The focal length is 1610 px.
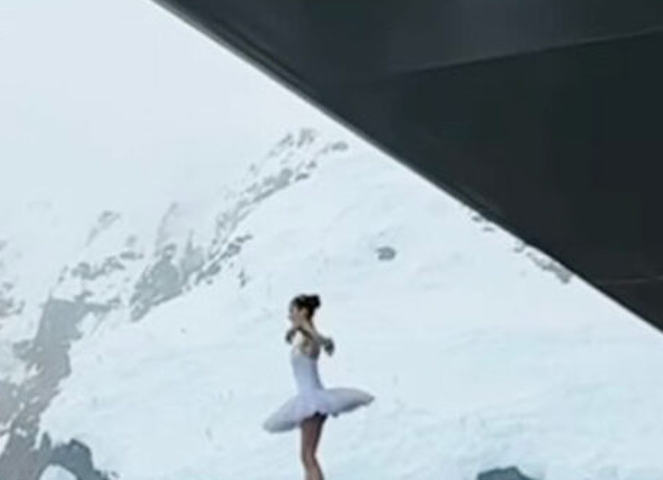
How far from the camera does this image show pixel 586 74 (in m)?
4.07

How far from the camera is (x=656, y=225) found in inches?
174

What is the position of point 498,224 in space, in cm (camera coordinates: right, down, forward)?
(47, -4, 455)

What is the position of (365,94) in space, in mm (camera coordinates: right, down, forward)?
(91, -387, 4296)

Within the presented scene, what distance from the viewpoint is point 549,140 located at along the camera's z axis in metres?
4.24

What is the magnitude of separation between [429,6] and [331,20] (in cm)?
27

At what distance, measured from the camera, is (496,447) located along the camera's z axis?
3739 cm

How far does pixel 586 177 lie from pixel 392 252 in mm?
58523

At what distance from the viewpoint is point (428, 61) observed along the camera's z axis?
163 inches

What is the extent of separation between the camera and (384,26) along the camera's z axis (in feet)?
13.3

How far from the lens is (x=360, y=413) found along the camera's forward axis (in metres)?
41.5

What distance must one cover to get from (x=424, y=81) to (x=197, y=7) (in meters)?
0.62

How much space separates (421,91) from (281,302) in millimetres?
55307

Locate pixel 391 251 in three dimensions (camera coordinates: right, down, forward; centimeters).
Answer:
(233, 45, 6282)

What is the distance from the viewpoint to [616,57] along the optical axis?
13.1 feet

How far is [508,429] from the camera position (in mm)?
37761
